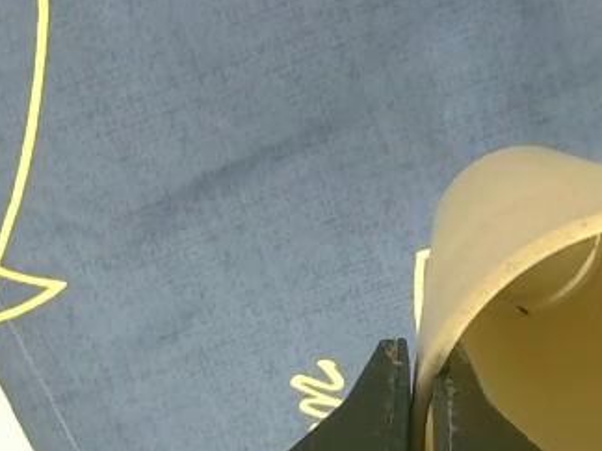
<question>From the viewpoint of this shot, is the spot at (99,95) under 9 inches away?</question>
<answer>No</answer>
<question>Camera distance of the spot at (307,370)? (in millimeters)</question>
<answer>Its depth is about 370 millimeters.</answer>
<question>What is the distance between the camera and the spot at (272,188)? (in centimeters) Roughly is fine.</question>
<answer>About 35 centimeters.</answer>
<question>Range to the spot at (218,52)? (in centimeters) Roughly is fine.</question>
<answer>33 centimeters or so.</answer>
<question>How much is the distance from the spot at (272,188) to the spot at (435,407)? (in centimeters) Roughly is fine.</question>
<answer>Just about 25 centimeters.</answer>
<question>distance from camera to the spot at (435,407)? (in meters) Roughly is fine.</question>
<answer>I'd estimate 0.10 meters.</answer>
